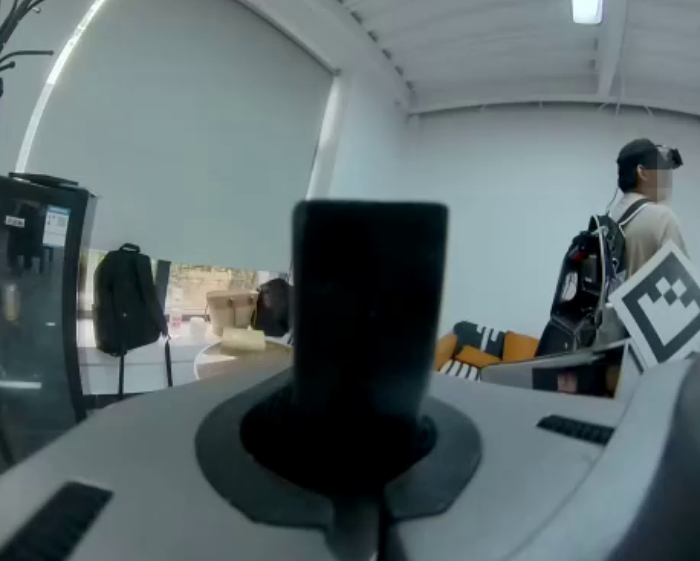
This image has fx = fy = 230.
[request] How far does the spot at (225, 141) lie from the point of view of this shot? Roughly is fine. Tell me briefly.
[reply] Approximately 1.2 m.
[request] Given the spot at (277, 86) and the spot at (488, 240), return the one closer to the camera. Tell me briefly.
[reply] the spot at (277, 86)
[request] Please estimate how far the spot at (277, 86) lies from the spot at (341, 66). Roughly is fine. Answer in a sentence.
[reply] It comes to 0.8 m.
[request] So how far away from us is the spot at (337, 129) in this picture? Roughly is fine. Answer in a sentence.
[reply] It's roughly 1.7 m from the lens.
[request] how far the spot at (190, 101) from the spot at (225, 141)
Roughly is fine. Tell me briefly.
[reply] Best guess: 0.3 m.
